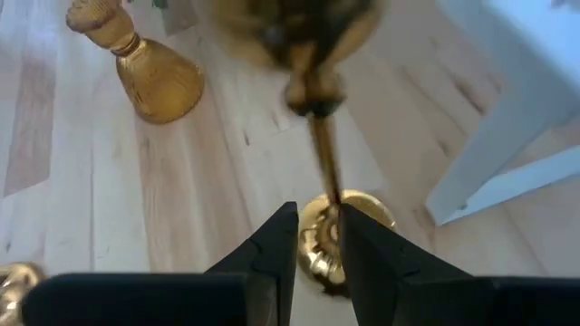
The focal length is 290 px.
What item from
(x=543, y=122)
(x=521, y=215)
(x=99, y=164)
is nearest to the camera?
(x=543, y=122)

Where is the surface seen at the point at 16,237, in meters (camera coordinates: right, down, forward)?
(-0.224, 0.059, 0.241)

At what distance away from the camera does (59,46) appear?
1.120 feet

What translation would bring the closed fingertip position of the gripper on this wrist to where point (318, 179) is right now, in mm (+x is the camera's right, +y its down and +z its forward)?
(9, -8, 97)

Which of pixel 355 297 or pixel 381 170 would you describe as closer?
pixel 355 297

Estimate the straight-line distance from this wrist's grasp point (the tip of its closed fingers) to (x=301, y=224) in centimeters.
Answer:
8.0

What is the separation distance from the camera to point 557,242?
0.160m

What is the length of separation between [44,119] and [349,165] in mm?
305

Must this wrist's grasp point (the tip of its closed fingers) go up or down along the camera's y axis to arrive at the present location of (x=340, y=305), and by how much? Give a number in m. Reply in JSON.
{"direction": "down", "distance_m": 0.062}

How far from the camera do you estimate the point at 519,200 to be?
0.173m

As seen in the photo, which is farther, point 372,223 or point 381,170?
point 381,170

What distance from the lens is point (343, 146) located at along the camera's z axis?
0.700ft

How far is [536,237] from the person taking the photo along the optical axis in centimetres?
16.4

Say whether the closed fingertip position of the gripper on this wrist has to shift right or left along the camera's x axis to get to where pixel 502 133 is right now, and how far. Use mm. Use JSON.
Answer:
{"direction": "right", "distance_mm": 51}

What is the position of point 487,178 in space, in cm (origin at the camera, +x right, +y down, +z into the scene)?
(6.9, 0.5, 10.3)

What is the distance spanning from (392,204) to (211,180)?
131 millimetres

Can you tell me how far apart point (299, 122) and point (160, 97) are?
12.0 centimetres

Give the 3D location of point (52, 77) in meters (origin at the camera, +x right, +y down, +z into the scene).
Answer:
(-0.261, -0.096, 0.321)

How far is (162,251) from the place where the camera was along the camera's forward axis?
20.9 centimetres

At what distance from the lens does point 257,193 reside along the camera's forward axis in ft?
0.696

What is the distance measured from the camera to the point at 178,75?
0.818 ft

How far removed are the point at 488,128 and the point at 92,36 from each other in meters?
0.233

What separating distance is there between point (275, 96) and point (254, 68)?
4.0 centimetres

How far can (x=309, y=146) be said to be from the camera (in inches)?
8.64

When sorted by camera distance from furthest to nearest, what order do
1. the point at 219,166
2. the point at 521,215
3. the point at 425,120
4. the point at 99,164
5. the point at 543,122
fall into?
the point at 99,164, the point at 219,166, the point at 425,120, the point at 521,215, the point at 543,122

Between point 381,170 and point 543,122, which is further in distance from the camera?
point 381,170

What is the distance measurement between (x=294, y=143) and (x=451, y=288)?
184mm
